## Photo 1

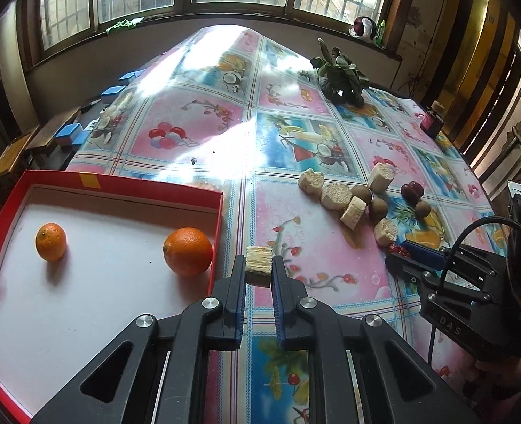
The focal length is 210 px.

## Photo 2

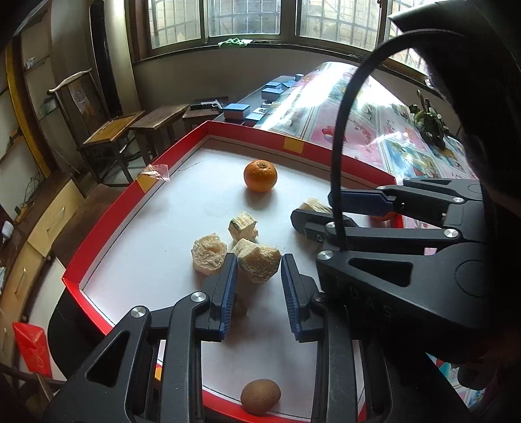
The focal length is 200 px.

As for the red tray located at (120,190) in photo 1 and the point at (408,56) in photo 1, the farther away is the point at (408,56) in photo 1.
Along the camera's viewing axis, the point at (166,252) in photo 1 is 12.8 centimeters out.
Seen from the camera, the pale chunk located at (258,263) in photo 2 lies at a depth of 11.5 centimeters.
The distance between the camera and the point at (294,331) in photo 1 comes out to 7.0 centimeters.
